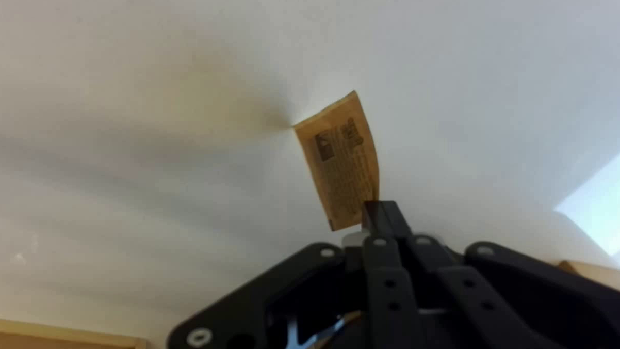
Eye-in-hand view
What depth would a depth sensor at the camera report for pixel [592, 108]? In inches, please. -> 9.5 inches
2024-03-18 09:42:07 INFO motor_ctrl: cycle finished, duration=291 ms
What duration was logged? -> The logged duration was 291 ms.
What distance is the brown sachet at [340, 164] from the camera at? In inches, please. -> 6.9 inches
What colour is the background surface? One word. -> White
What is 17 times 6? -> It's 102.
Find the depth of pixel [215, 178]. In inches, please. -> 8.6 inches
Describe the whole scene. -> A small brown packet with dark printing stands out against a smooth, pale surface. A black mechanical gripper comes in from the bottom of the view, close to the packet. There are wooden-looking edges near the lower corners and a bright patch of light on the right.
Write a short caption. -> A black gripper reaches toward a small brown printed packet on a pale surface.
